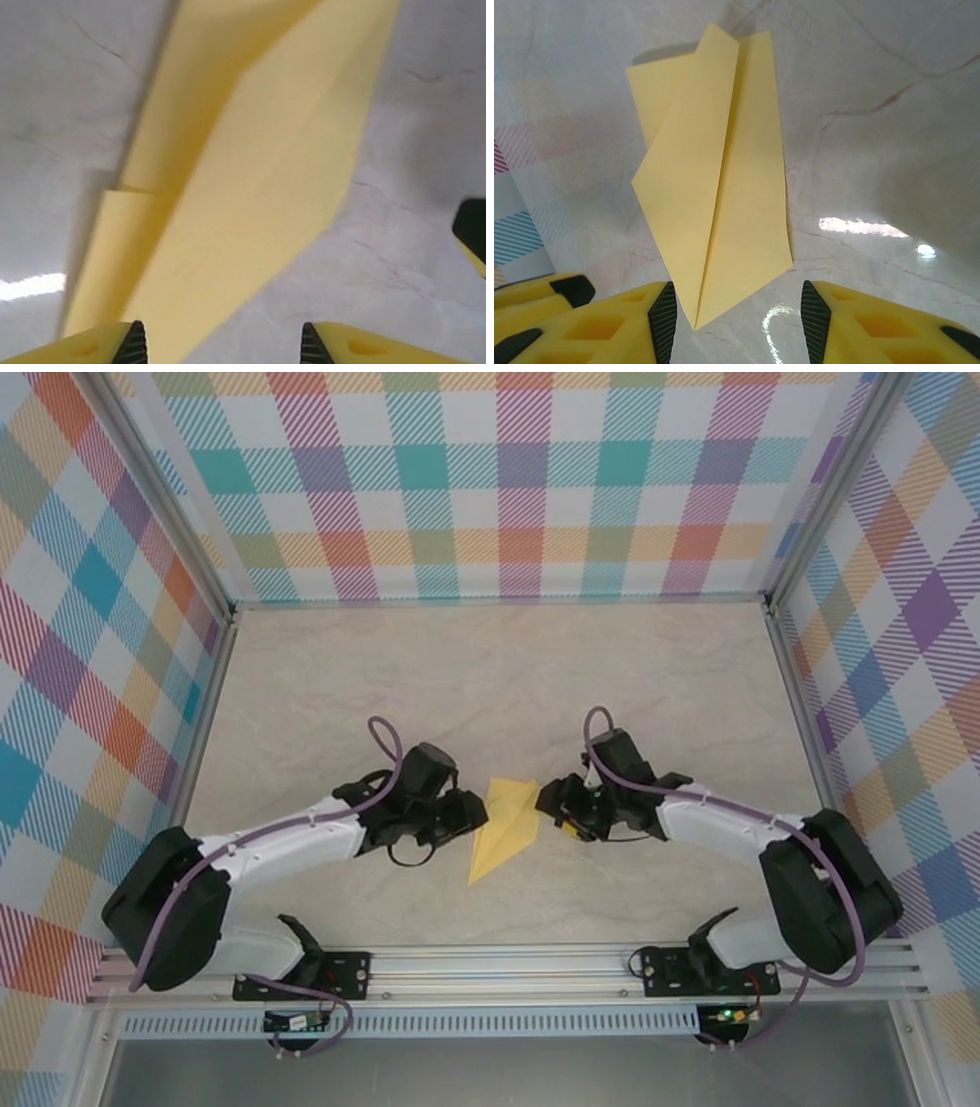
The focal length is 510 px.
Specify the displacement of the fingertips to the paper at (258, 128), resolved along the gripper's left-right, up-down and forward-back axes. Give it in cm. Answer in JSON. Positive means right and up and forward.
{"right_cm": 1.3, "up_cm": 0.5, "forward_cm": 9.0}

